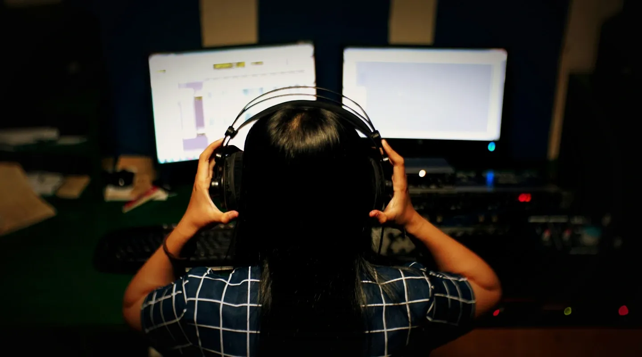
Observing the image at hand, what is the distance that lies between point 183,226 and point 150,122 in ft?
2.09

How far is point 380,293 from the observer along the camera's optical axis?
0.86 metres

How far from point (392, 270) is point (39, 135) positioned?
123 centimetres

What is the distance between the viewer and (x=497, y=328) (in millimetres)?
1157

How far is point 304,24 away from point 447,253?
91 centimetres

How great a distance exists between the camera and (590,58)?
162cm

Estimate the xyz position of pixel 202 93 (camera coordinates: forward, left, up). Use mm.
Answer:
(1487, 346, 247)

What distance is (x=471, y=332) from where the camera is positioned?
3.93 ft

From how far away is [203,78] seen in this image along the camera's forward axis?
148 cm

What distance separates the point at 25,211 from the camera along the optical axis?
145 centimetres

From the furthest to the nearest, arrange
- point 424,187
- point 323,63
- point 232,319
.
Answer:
point 323,63
point 424,187
point 232,319

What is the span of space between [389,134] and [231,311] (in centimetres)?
90

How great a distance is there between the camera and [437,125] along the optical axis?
1.57 meters

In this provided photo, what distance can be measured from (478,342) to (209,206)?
28.9 inches

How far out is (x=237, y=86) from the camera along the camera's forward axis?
1.50 metres

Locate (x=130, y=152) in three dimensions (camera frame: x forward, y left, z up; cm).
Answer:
(170, 64, 9)

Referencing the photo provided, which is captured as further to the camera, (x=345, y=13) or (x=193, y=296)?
(x=345, y=13)

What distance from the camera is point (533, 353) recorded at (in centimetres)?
118

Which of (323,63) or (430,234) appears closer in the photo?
(430,234)

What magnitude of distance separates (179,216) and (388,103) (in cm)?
71

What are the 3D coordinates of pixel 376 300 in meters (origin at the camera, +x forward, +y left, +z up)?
(0.85, -0.09, -0.20)

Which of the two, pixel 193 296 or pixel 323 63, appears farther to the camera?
pixel 323 63

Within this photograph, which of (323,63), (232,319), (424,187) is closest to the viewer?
(232,319)
